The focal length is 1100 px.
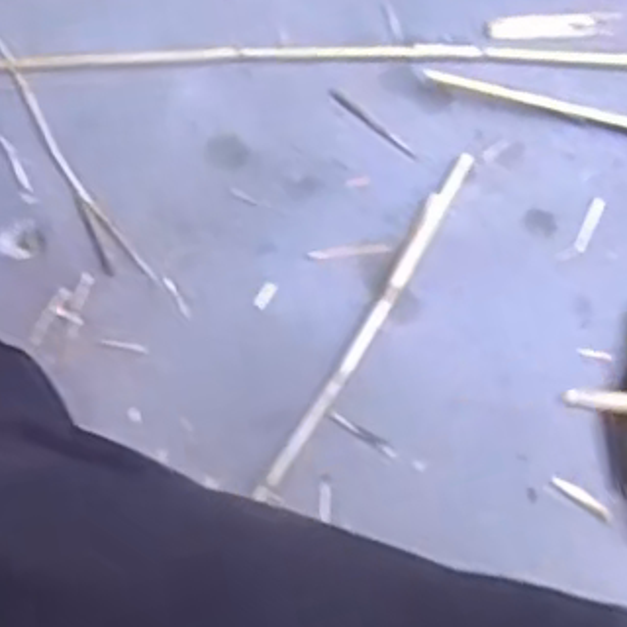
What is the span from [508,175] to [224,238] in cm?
20.7

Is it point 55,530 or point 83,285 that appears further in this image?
point 83,285

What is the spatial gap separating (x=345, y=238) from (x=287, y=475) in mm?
167

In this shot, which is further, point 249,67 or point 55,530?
point 249,67

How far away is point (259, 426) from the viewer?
2.453 feet

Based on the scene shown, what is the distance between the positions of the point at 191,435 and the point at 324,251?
154 millimetres

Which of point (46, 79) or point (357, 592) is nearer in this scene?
point (357, 592)

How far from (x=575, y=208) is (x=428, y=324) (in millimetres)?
134

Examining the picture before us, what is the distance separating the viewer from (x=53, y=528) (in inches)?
13.93

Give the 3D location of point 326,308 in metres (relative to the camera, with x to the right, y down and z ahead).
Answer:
(0.009, -0.004, 0.760)

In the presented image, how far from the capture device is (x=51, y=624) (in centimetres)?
34.1

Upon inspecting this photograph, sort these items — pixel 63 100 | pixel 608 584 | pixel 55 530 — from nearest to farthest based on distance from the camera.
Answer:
1. pixel 55 530
2. pixel 608 584
3. pixel 63 100

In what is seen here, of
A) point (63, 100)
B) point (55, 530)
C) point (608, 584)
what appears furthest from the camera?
point (63, 100)

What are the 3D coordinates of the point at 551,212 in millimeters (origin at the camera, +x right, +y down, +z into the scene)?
(169, -71, 766)

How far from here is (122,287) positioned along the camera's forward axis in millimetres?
769

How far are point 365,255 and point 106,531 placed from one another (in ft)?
1.420

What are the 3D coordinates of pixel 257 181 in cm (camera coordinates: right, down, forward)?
(-4.0, -9.5, 78.6)

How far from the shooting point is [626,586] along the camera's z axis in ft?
2.342

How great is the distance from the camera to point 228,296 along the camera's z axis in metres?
0.767

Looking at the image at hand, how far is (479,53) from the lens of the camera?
78.5cm

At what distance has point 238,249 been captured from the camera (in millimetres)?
775

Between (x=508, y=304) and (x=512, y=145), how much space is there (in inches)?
4.53

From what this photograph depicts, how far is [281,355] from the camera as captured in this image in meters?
0.756
